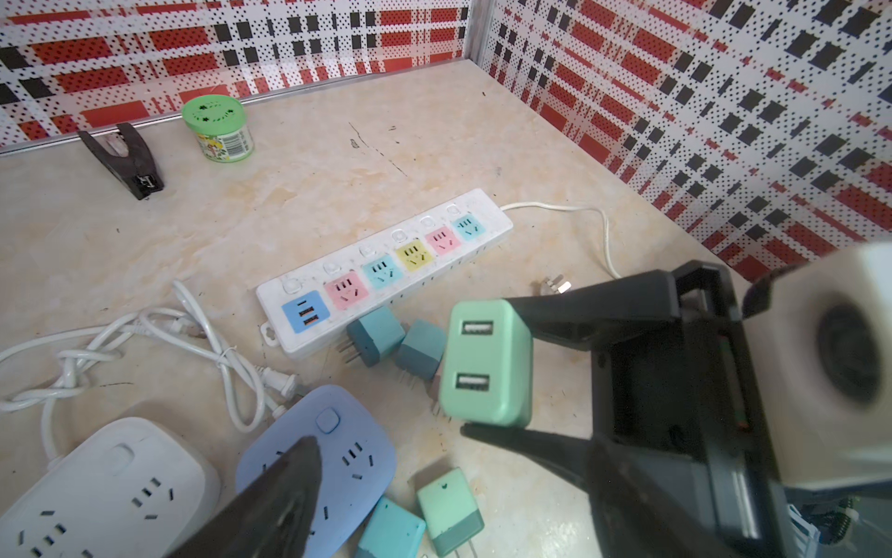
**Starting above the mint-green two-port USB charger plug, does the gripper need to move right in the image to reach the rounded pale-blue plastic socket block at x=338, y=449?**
No.

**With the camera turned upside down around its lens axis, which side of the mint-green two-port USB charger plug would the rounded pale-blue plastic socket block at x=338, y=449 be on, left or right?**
Right.

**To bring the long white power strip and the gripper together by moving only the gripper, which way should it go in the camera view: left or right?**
Left.

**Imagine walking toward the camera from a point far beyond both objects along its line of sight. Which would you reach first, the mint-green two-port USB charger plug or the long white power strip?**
The long white power strip.

